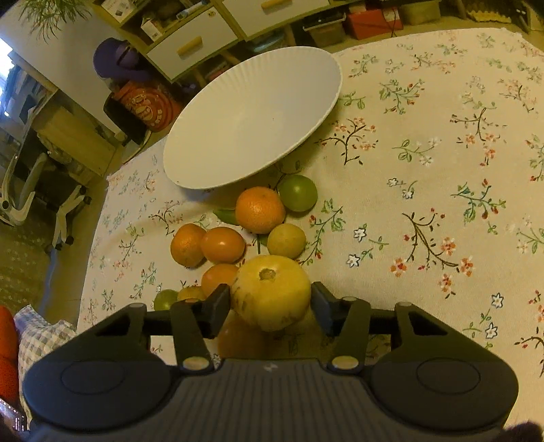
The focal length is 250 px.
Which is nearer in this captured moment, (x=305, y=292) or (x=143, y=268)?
(x=305, y=292)

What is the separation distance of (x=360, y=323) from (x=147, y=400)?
0.068m

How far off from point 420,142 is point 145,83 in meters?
1.275

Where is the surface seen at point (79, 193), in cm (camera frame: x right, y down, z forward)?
(-143.8, -28.4, 149.2)

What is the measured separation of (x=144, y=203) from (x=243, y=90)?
0.633ft

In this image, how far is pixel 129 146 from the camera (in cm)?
137.1

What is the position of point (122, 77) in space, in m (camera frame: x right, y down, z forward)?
(-0.690, -0.722, 0.873)

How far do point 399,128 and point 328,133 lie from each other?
0.203 ft

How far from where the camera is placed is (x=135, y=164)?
1.313 feet

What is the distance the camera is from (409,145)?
167 mm

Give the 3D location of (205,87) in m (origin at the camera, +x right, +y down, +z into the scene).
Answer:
(-0.086, -0.192, 0.292)

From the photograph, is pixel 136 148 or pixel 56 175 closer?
pixel 136 148

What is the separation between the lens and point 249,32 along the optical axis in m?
0.771

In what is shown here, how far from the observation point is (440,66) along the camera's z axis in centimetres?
17.7

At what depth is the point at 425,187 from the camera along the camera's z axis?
0.148 meters

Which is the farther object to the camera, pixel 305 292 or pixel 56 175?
pixel 56 175

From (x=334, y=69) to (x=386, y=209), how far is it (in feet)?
0.460

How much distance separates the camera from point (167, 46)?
2.525ft

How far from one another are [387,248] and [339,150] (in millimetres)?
90

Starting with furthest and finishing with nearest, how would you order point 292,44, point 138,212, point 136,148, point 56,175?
point 56,175
point 136,148
point 292,44
point 138,212

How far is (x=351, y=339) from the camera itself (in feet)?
0.222

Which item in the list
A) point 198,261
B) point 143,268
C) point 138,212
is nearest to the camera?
point 198,261

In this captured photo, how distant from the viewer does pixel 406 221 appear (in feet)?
0.480
